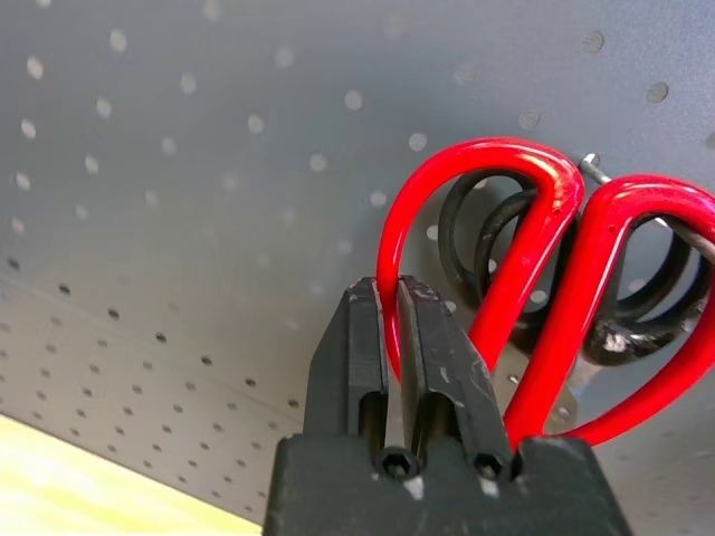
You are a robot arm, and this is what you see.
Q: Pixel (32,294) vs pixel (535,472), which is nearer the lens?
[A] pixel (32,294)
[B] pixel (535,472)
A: B
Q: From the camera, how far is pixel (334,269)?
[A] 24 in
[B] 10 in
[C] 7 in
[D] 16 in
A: C
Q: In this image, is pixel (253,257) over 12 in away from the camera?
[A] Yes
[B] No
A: B
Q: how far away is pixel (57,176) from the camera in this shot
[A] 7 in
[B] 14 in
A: A
